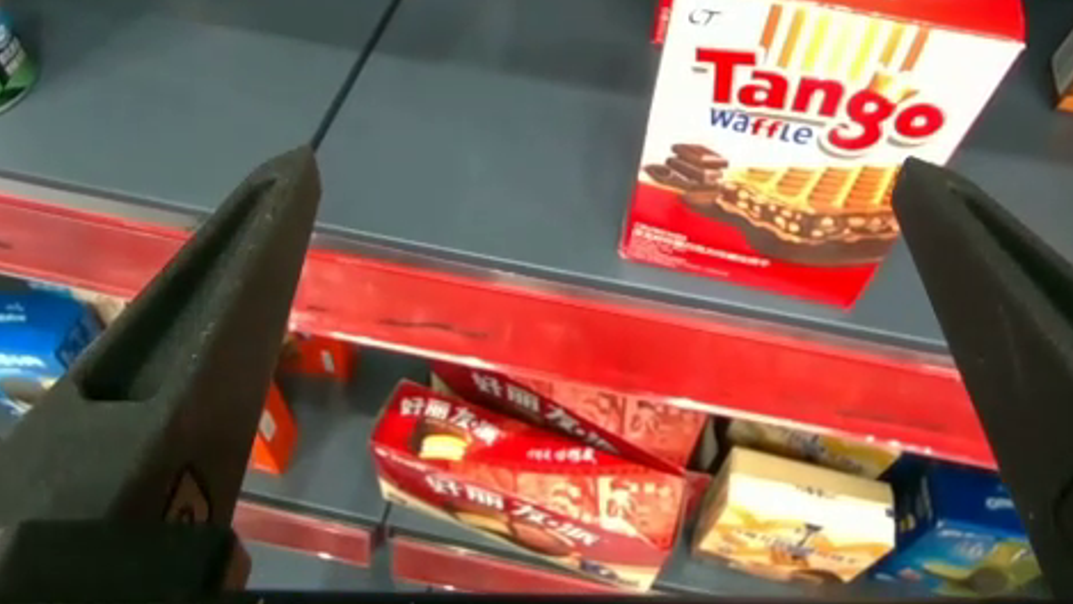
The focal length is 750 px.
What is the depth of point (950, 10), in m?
0.217
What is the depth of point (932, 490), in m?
0.583
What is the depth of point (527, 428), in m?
0.604
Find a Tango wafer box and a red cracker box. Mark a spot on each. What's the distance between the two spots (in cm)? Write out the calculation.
Tango wafer box: at (845, 42), depth ≈ 22.3 cm
Red cracker box: at (488, 472), depth ≈ 58.5 cm
Offset in the image plane ≈ 29.5 cm
Depth offset = 58.5 - 22.3 = 36.2 cm
Straight-line distance = √(offset in the image plane² + depth offset²) = √(29.5² + 36.2²) = 46.7 cm
